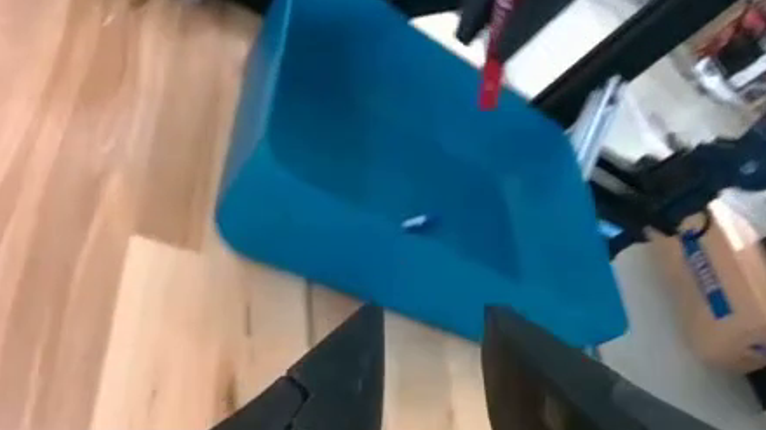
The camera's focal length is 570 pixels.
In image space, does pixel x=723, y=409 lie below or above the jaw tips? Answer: Pixel x=723, y=409 appears below the jaw tips in the 2D image.
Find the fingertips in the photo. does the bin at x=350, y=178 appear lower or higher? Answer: In the photo, the bin at x=350, y=178 appears higher than the fingertips.
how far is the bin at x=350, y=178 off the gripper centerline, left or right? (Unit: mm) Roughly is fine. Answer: Estimate: 36 millimetres left.
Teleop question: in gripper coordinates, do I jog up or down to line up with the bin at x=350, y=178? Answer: The gripper should go down.
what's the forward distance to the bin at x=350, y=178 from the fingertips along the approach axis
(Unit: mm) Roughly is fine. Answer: Approx. 254 millimetres.
